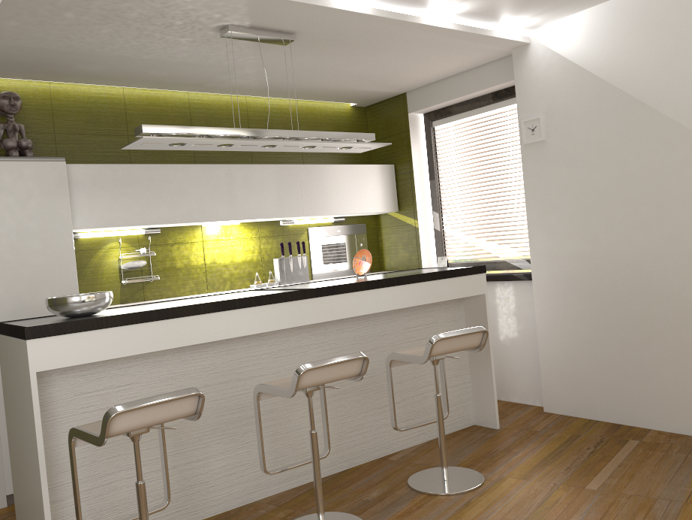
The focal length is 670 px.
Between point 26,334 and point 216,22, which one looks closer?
point 26,334

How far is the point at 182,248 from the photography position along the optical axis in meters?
5.17

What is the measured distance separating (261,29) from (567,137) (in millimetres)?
2190

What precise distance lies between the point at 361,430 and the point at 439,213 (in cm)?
248

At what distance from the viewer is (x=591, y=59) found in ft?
14.5

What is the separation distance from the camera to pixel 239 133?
12.4 feet

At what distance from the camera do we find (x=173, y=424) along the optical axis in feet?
11.1

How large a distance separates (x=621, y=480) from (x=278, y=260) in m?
3.08

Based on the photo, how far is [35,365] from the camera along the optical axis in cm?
281

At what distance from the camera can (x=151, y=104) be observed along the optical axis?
507 cm

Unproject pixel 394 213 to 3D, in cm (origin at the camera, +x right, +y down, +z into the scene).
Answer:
(45, -43, 620)

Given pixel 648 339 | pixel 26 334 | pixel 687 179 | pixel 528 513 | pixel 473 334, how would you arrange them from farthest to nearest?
1. pixel 648 339
2. pixel 687 179
3. pixel 473 334
4. pixel 528 513
5. pixel 26 334

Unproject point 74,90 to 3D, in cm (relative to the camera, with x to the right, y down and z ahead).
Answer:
(-194, -121, 472)

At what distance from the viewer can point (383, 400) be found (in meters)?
4.25

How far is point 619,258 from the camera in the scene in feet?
14.3

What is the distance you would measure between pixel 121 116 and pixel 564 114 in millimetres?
3184

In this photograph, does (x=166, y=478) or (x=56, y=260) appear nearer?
(x=166, y=478)

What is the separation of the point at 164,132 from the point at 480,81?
2.79 m

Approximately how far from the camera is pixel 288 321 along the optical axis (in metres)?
3.60

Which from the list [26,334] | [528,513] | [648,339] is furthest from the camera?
[648,339]

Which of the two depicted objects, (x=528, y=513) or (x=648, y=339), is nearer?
(x=528, y=513)

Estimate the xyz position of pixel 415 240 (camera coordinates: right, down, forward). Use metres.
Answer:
(0.63, -0.17, 6.01)

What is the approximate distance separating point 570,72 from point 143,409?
3.57m
